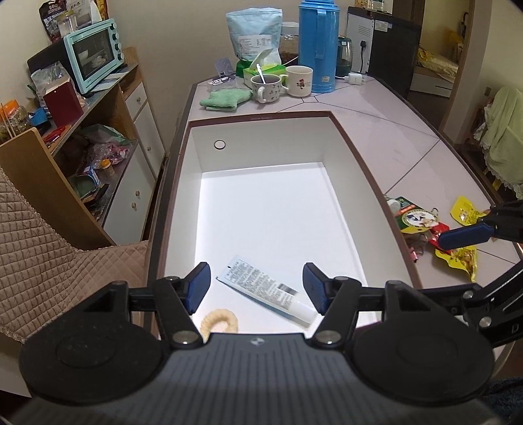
<question>Tell me if the white tube is wider than 20 millimetres. Yes or no?</question>
<answer>Yes.</answer>
<question>Pick the farther one: the blue thermos or the pale blue bag.</question>
<answer>The pale blue bag.</answer>
<question>Next: the teal oven or the green cloth, which is closer to the camera?</question>
<answer>The green cloth.</answer>
